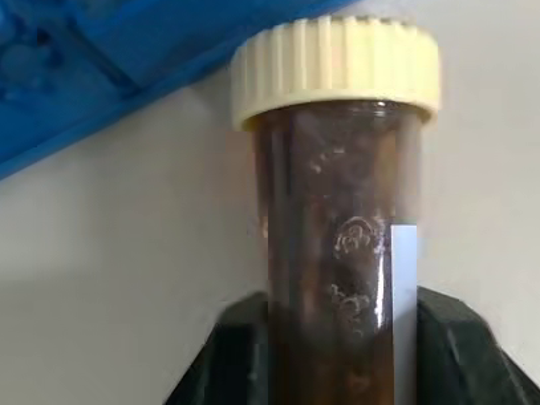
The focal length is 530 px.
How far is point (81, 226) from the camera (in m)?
0.110
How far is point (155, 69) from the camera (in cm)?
10.0
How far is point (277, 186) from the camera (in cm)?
8.0
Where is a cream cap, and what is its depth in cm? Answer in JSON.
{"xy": [325, 59], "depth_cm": 7.3}
